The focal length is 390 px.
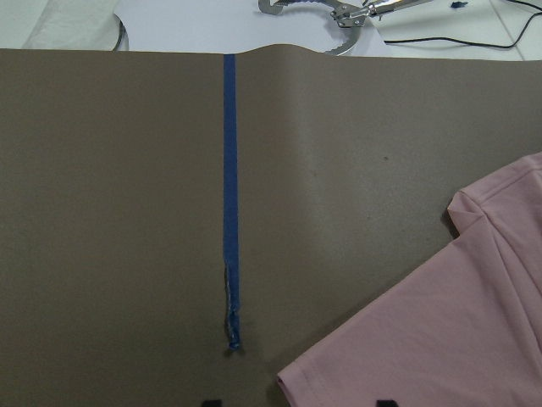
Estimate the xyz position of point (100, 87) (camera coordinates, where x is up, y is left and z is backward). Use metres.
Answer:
(0.096, 0.140, -0.322)

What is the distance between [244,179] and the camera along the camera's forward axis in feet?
0.943

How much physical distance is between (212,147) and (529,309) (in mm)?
243

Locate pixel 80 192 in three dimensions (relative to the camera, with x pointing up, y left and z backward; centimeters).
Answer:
(0.9, 13.3, -27.3)

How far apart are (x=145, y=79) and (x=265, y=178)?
139mm

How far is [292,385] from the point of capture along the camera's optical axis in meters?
0.217

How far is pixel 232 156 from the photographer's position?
0.296 metres

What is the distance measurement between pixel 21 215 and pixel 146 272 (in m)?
0.095

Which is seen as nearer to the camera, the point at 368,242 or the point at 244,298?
the point at 244,298

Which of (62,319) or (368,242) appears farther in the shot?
(368,242)

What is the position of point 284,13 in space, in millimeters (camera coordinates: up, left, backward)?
(269, -18, -551)

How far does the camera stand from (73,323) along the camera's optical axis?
229 mm

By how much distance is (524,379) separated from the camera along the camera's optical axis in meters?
0.230

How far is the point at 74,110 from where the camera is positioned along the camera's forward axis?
308mm

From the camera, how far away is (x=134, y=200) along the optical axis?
0.273 m

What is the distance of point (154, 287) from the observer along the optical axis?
0.243 m

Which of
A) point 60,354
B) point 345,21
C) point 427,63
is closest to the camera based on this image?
point 60,354

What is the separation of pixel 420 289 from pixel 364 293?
3.7cm

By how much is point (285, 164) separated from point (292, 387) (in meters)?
0.153

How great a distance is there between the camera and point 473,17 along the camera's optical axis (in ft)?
1.941

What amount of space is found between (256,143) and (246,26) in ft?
0.986

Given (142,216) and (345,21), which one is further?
(345,21)

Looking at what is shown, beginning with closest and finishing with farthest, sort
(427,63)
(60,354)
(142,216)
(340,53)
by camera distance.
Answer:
(60,354) → (142,216) → (427,63) → (340,53)
